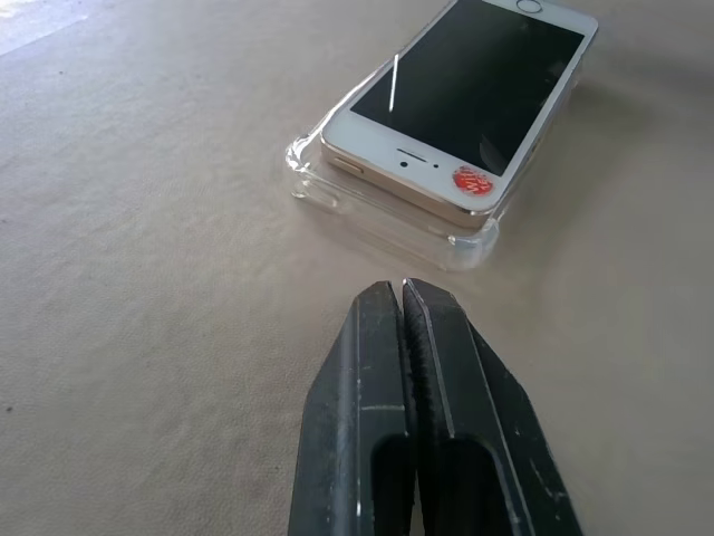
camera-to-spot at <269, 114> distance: 14.4 centimetres
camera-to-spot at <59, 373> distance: 8.7 centimetres
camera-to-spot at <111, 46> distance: 15.9 centimetres
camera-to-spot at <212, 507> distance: 7.7 centimetres
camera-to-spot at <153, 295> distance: 10.0 centimetres
